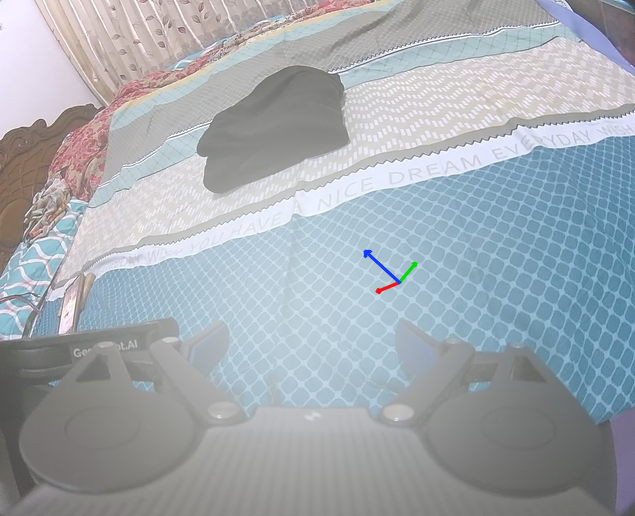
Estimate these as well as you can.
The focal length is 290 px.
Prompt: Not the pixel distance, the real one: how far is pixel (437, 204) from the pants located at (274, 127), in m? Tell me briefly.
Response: I'd say 0.224 m.

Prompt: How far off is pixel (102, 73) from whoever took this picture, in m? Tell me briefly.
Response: Close to 1.086 m.

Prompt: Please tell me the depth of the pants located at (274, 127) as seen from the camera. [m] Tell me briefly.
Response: 0.341 m, roughly.

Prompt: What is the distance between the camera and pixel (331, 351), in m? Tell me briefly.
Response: About 0.183 m from the camera.

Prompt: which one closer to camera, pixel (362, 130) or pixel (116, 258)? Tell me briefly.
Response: pixel (362, 130)

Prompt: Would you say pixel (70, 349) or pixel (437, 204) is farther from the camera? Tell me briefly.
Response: Pixel (437, 204) is further.

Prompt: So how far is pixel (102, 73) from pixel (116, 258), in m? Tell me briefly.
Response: The distance is about 1.460 m.

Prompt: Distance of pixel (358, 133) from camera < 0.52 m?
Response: yep

